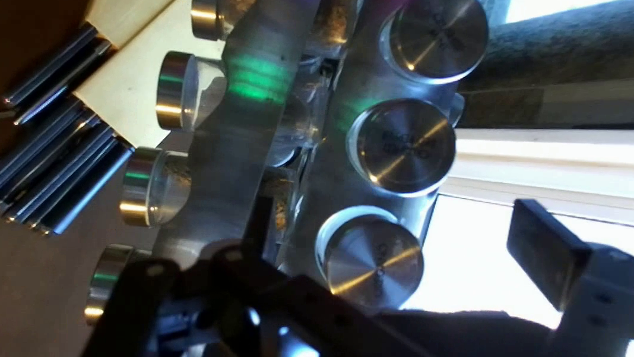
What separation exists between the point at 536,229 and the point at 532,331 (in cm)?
5.8

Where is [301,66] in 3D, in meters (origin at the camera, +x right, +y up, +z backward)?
(-0.008, 0.060, -0.232)

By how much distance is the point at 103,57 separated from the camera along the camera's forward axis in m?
0.426

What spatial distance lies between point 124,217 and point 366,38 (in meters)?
0.159

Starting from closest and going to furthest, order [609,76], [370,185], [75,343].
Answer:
[370,185] → [609,76] → [75,343]

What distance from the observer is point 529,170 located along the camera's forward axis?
1.831 ft

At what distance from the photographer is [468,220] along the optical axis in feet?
2.168

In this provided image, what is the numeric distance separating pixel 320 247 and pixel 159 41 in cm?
32.6

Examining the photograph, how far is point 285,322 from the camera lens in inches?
3.47

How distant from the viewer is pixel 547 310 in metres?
0.549

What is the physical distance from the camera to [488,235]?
24.79 inches

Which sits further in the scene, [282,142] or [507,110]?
[507,110]

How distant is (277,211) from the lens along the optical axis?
0.231 meters

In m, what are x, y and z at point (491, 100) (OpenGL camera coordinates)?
(0.229, 0.103, -0.573)

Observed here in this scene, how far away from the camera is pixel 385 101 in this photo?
0.714ft

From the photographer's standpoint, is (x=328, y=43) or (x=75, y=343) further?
(x=75, y=343)

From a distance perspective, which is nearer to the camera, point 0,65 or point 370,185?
point 370,185

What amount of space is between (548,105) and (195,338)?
513 millimetres

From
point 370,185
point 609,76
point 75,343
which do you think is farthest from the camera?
point 75,343

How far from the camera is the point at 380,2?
23.3 centimetres

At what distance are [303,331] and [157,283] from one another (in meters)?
0.040

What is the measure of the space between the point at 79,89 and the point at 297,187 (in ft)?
0.937

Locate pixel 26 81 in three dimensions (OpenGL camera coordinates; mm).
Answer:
(-266, 89, -392)
